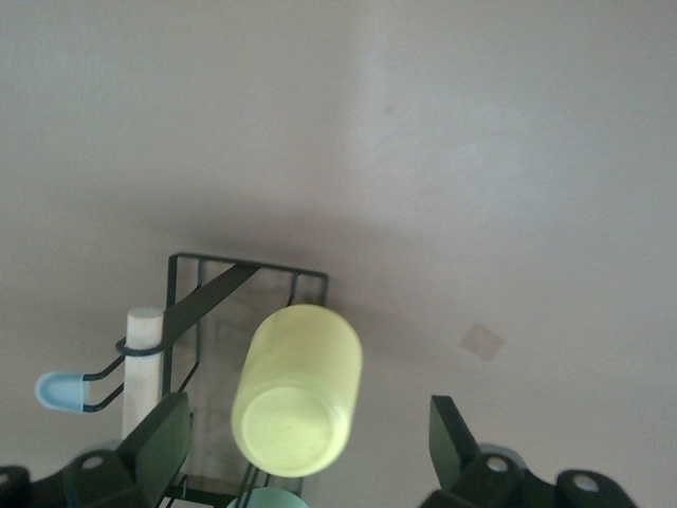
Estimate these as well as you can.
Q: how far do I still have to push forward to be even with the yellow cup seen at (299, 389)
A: 2.1 cm
